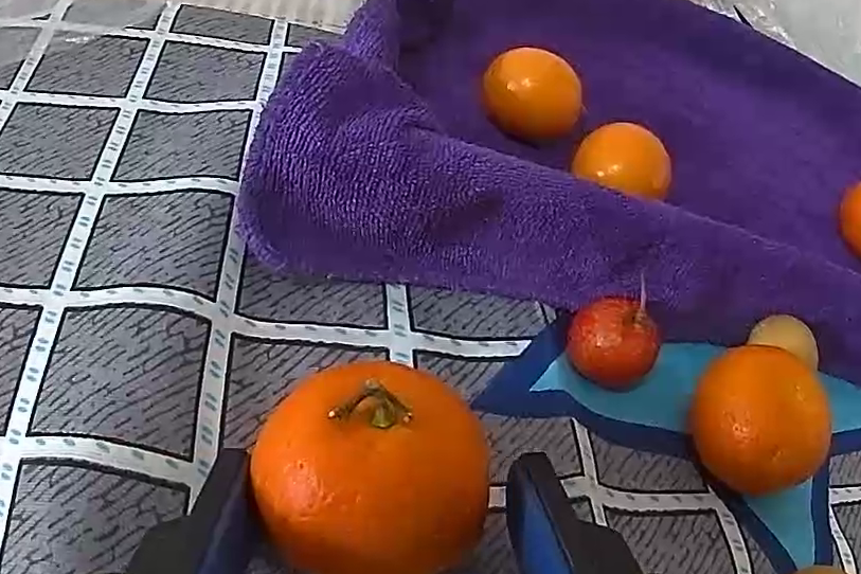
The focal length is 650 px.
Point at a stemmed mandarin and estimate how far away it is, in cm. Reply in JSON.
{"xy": [371, 479], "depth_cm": 9.7}
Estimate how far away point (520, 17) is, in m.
0.28
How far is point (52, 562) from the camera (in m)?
0.10
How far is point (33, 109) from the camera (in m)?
0.18
